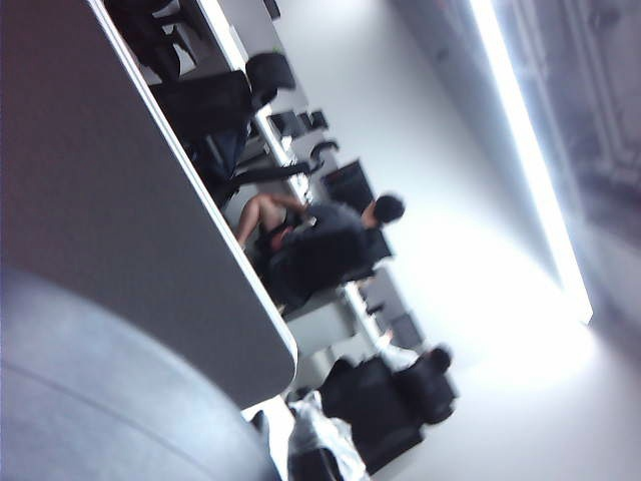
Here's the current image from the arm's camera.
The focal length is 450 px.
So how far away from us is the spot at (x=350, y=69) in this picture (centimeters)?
I'd estimate 443.6 cm.
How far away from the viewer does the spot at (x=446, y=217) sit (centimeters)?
About 440.8 cm from the camera.
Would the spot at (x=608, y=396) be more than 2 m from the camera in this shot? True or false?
True.
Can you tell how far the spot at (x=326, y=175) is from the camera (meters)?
Around 3.765 m.
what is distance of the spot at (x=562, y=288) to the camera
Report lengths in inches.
About 170.2 in from the camera.
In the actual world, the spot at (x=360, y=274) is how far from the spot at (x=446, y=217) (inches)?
Roughly 66.8 in in a straight line.
